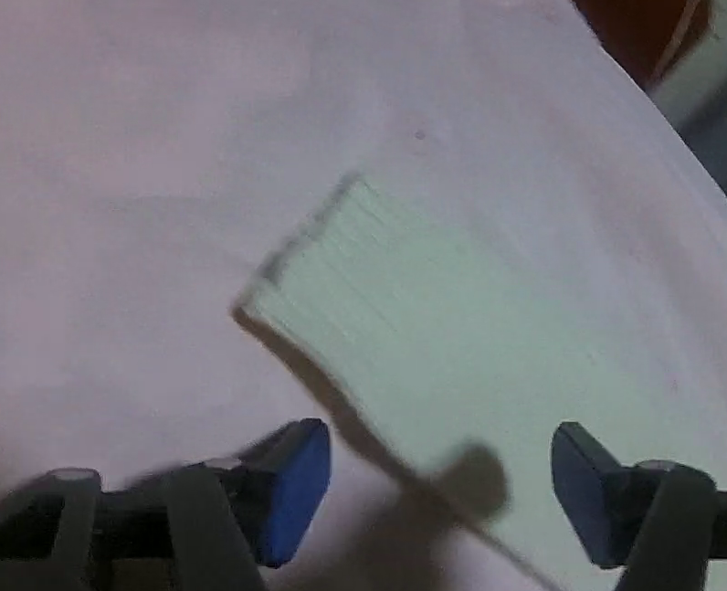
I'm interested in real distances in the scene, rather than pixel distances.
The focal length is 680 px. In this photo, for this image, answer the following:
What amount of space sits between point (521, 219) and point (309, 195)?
9.5 centimetres

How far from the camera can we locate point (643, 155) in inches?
13.46

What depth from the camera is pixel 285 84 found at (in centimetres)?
22.4

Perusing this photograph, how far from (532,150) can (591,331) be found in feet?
0.300

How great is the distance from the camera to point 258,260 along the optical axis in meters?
0.179

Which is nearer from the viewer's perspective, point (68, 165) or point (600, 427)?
point (68, 165)

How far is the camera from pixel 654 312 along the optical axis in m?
0.277

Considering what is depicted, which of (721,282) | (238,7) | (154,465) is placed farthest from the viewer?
(721,282)

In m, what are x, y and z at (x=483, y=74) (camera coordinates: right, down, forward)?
(0.055, -0.104, 0.304)

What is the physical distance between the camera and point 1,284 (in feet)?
0.440

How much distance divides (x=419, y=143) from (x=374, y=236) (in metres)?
0.059

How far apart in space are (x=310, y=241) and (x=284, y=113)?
0.052m

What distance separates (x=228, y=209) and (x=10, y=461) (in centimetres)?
9.2

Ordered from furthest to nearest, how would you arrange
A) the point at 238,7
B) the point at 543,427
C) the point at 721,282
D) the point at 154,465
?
the point at 721,282 → the point at 238,7 → the point at 543,427 → the point at 154,465

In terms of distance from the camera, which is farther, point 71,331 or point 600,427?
point 600,427

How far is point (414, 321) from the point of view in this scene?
7.73 inches

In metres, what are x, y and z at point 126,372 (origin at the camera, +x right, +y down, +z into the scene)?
(-0.052, 0.017, 0.141)

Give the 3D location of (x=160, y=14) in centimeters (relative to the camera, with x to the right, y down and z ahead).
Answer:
(-7.0, -9.3, 20.7)

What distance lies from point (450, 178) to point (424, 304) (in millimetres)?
66

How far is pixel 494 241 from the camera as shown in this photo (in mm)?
242

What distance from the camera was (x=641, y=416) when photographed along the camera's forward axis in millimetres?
231

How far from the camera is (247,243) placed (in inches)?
7.08

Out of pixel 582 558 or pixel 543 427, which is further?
pixel 543 427
